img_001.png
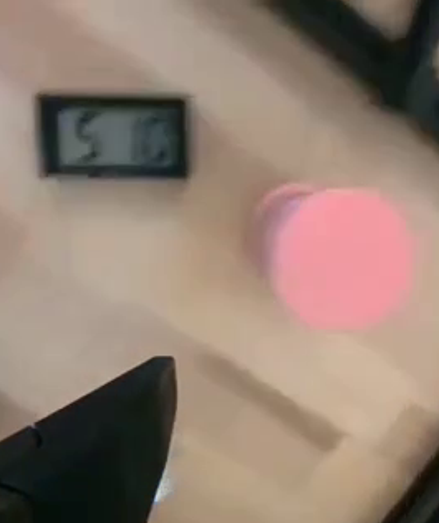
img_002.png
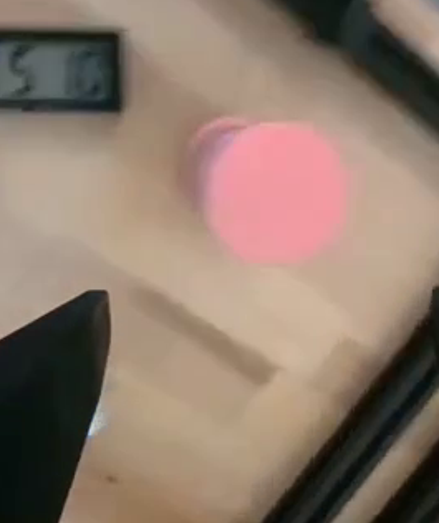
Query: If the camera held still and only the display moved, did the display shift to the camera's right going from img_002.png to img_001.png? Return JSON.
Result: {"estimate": "yes"}
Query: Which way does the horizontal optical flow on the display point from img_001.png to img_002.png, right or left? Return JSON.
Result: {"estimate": "left"}
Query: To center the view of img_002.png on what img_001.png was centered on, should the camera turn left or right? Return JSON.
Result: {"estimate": "left"}
